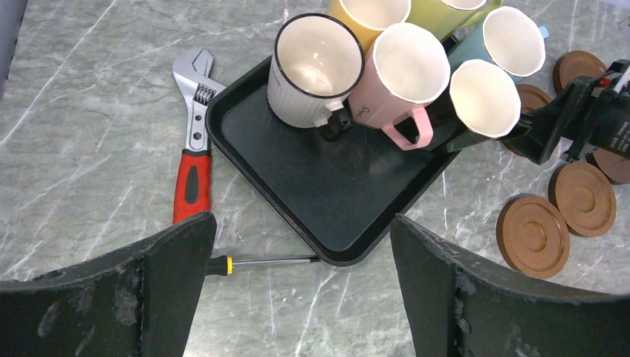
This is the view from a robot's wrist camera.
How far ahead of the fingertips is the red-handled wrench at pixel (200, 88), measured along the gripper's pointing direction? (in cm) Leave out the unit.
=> 22.3
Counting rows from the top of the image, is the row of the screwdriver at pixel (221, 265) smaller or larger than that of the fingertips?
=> larger
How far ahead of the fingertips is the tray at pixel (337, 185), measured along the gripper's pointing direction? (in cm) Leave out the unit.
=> 15.8
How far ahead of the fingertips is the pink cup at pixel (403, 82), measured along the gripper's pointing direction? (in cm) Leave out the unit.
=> 20.3
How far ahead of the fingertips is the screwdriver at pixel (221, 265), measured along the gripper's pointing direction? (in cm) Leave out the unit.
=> 5.4
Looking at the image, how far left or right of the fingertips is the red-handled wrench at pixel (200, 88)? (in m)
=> left 0.124
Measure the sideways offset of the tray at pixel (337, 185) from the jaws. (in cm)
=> right 3.3
